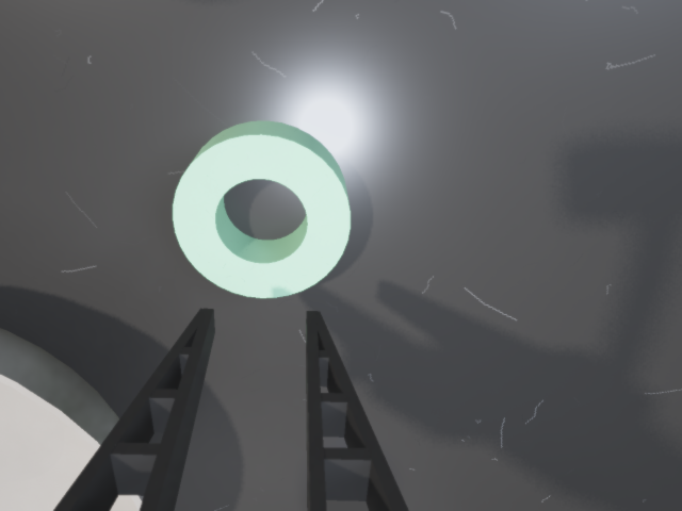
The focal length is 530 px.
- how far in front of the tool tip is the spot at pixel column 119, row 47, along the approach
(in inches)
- 2.2 inches.
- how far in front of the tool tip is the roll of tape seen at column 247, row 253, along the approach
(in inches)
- 1.6 inches.
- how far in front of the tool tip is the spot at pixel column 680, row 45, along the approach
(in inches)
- 2.0 inches.
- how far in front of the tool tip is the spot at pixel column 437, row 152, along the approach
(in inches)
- 2.1 inches.
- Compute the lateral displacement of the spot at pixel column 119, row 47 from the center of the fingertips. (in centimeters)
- 4.8 centimeters to the left.
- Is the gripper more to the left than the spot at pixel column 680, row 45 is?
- Yes.
